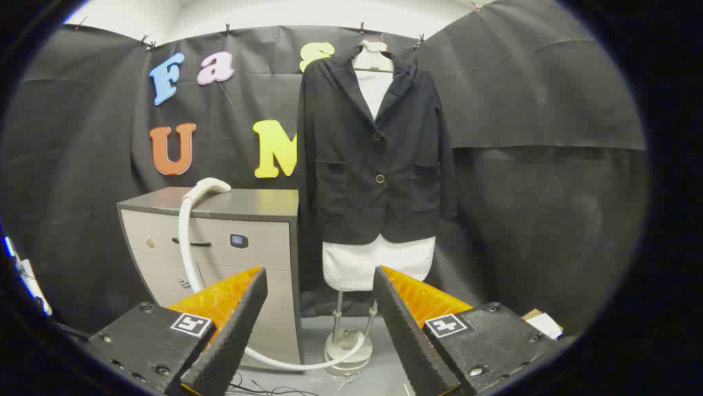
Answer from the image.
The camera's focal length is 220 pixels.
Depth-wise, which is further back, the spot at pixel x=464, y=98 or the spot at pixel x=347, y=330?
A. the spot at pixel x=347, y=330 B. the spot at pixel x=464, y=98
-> A. the spot at pixel x=347, y=330
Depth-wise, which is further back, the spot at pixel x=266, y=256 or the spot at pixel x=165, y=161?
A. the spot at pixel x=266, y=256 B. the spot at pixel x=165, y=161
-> B. the spot at pixel x=165, y=161
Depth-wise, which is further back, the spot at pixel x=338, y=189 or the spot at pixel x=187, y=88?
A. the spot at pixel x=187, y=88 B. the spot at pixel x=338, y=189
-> A. the spot at pixel x=187, y=88
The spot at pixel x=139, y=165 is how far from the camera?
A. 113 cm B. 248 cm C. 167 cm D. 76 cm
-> D. 76 cm
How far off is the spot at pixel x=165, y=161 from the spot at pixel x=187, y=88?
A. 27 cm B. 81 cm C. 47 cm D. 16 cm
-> C. 47 cm
